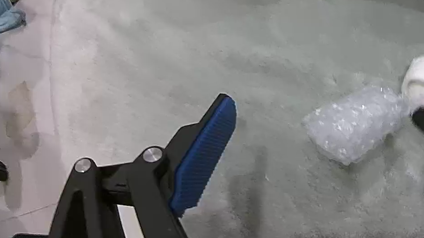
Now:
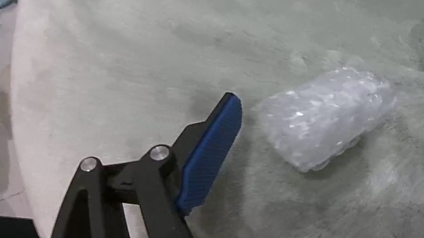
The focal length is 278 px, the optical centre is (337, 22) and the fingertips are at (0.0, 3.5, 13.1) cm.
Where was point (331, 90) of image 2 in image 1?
[364, 102]
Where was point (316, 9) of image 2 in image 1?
[338, 39]
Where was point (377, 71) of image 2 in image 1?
[394, 87]
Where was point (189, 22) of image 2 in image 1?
[235, 53]
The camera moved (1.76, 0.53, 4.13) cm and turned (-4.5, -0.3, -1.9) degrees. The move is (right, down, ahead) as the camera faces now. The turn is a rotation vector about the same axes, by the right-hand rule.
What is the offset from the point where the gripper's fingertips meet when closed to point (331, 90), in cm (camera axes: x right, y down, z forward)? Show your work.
In image 1: (364, 102)
Lens distortion: small
With the camera's turn undone = (364, 102) rotated by (4.5, 0.3, 1.9) degrees = (363, 80)
Shift in x = 363 - 331 = 32 px
Pixels from centre = 363 - 337 = 26 px
Depth = (focal length · move right - pixels from centre · move ahead) / shift = (278 · 1.76 - 26 · 4.13) / 32 = (489.28 - 107.38) / 32 = 381.9 / 32 = 11.9 cm
Right of the camera = (x - centre x) · depth / focal length = (331 - 337) · 11.9 / 278 = -0.3 cm
Down from the camera = (y - centre y) · depth / focal length = (90 - 22) · 11.9 / 278 = 2.9 cm
Offset = (right, down, depth) - fingertips = (-0.3, 2.9, 11.9) - (0.0, 3.5, 13.1) = (-0.3, -0.6, -1.2) cm
If I closed now, would that point be between the fingertips? yes
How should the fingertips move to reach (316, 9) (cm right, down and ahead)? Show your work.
In image 1: (338, 39)
Lens distortion: small
With the camera's turn undone = (338, 39) rotated by (4.5, 0.3, 1.9) degrees = (339, 17)
Shift in x = 339 - 316 = 23 px
Pixels from centre = 339 - 337 = 2 px
Depth = (focal length · move right - pixels from centre · move ahead) / shift = (278 · 1.76 - 2 · 4.13) / 23 = (489.28 - 8.26) / 23 = 481.02 / 23 = 20.9 cm
Right of the camera = (x - centre x) · depth / focal length = (316 - 337) · 20.9 / 278 = -1.6 cm
Down from the camera = (y - centre y) · depth / focal length = (9 - 22) · 20.9 / 278 = -1.0 cm
Offset = (right, down, depth) - fingertips = (-1.6, -1.0, 20.9) - (0.0, 3.5, 13.1) = (-1.6, -4.5, 7.8) cm
If I closed now, would that point be between the fingertips? no
